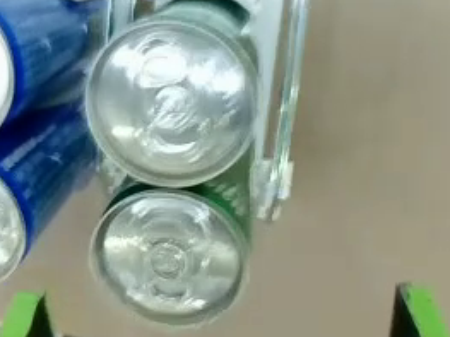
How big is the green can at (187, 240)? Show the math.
Physical span ≈ 4.9 cm
Endpoints: (93, 240), (250, 240)
Span in pixels = 250 - 93 = 157 px
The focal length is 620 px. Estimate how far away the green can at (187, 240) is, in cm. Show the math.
Depth = focal length * physical span / span in pixels = 620 * 4.9 / 157 = 19.4 cm
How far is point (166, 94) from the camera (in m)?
0.18
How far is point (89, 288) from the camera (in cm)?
35.8
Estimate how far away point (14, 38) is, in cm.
18.2
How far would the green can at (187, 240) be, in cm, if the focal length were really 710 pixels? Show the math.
Depth = focal length * physical span / span in pixels = 710 * 4.9 / 157 = 22.2 cm
